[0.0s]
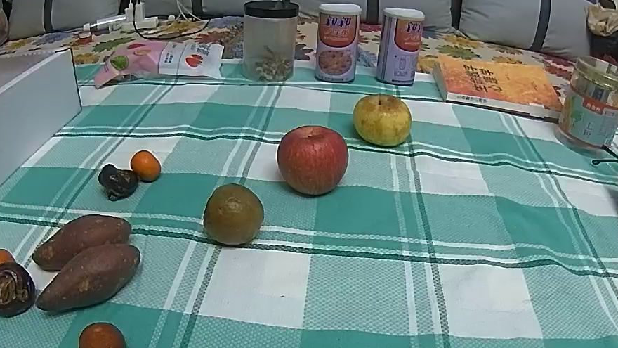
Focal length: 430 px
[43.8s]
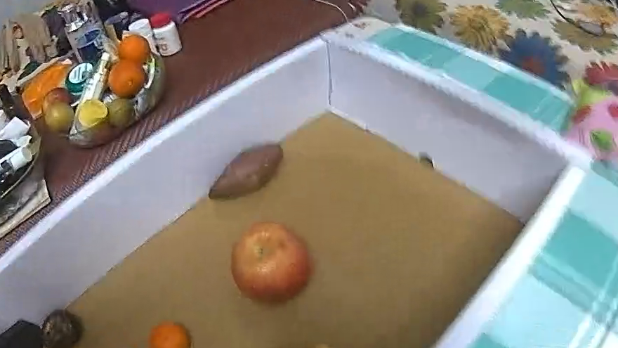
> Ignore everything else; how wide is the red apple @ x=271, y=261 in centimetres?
That'd be about 6.7cm.
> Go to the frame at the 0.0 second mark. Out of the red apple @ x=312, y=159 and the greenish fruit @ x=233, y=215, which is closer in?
Should be the greenish fruit.
